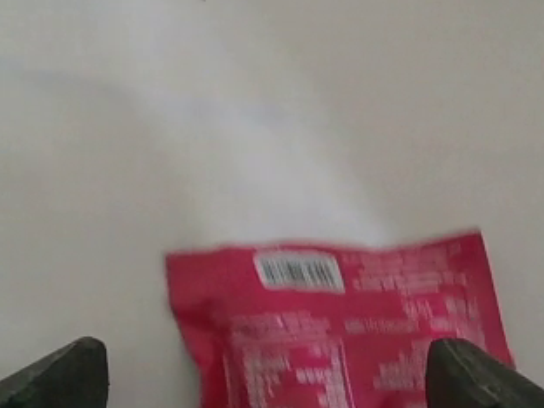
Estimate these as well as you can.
How far does the camera sit from point [489, 403]? Round it. Don't use digits.
Answer:
Ten centimetres.
how far point [18, 351] from point [489, 403]
Round it. Don't use digits.
Answer:
Ten centimetres.
So is point [32, 405] further from the camera than 7 centimetres, would you say?
Answer:
Yes.
what is distance of point [501, 398] to the camera
Round it. Don't use digits.
Answer:
Ten centimetres.
Depth of point [18, 351] from the viewer? Round it. Don't use digits.
Answer:
Fifteen centimetres.
I'd like the distance from the camera to point [438, 391]. Round it. Don't use digits.
Answer:
Thirteen centimetres.
